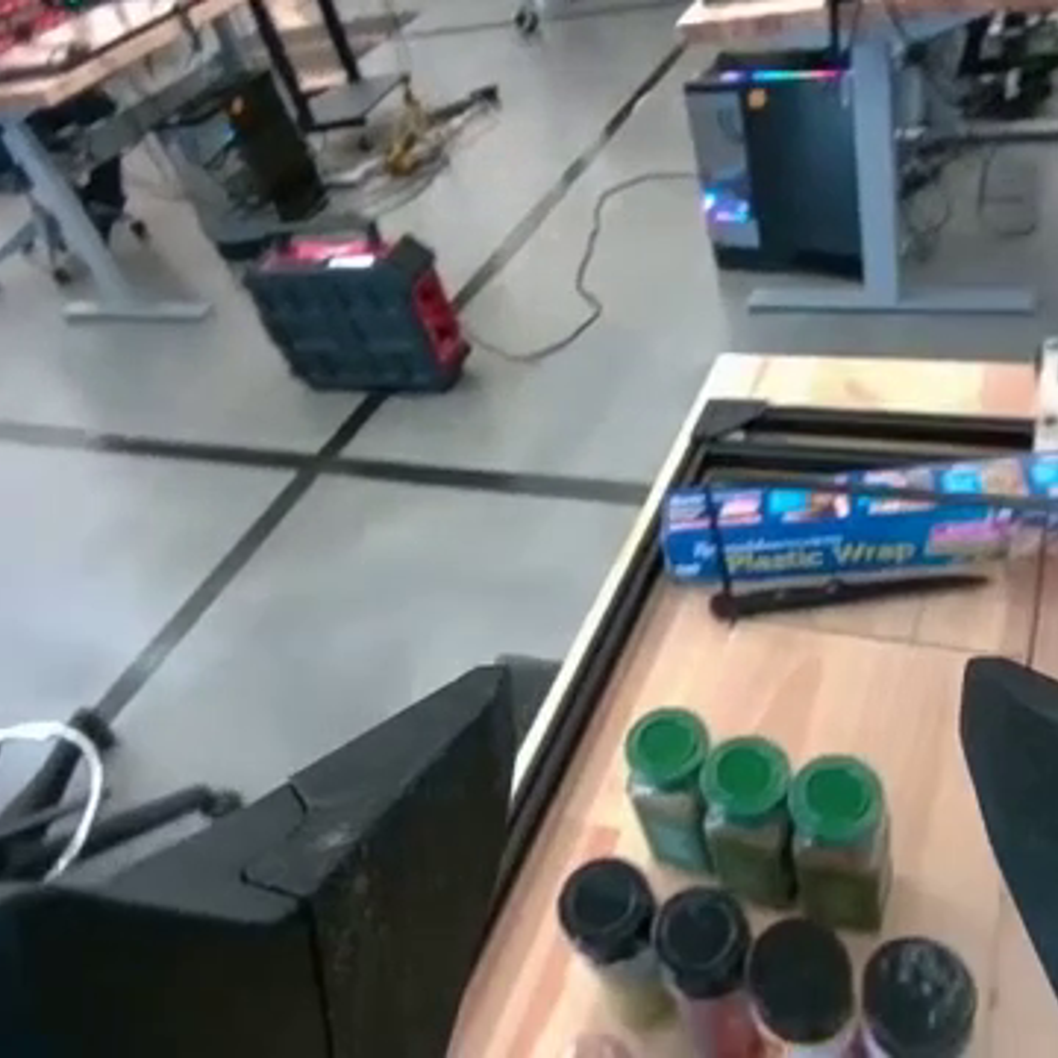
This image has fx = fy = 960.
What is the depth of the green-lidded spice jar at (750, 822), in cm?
47.4
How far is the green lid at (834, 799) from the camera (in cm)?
44.3
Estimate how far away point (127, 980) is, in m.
0.040
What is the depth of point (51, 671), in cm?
208.3
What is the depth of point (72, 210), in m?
3.112
